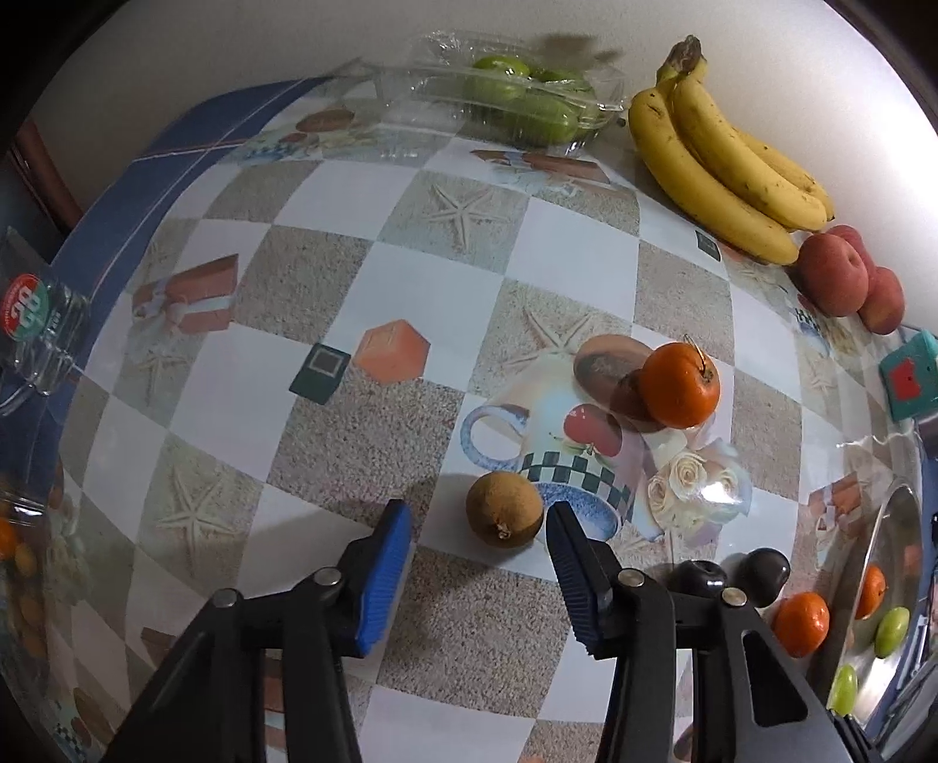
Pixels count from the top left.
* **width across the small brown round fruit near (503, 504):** 2.5cm
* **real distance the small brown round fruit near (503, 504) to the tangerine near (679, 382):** 8.2cm
